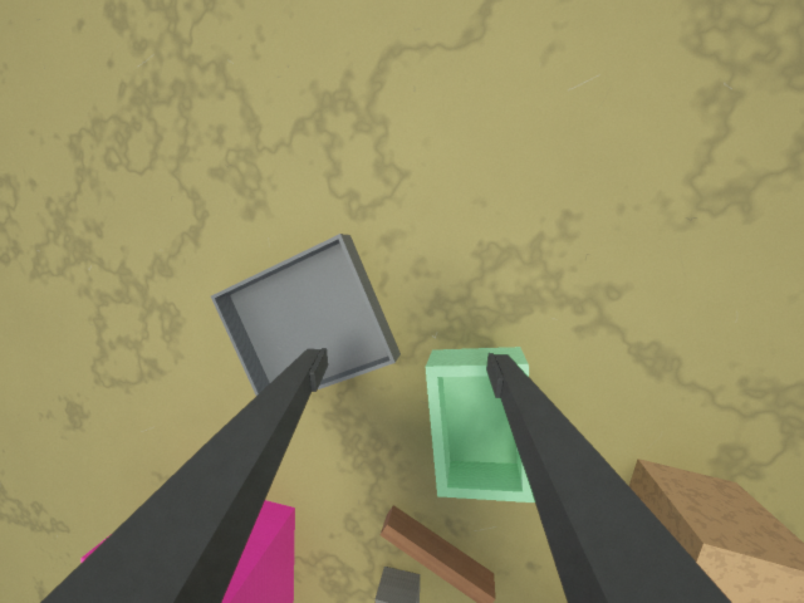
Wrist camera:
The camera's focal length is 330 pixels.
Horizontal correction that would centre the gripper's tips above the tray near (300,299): 7.3 centimetres
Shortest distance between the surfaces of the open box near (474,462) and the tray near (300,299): 1.9 centimetres
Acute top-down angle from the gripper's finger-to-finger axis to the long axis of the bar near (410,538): 28 degrees
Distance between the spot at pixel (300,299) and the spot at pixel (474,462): 14.1 centimetres
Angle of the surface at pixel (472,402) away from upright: 90 degrees
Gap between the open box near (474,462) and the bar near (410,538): 4.5 centimetres
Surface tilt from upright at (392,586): 0 degrees
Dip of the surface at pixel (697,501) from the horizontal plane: 90 degrees
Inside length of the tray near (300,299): 8.9 centimetres
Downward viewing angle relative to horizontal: 75 degrees
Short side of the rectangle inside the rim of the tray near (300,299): 7.2 centimetres
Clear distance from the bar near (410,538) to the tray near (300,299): 9.2 centimetres
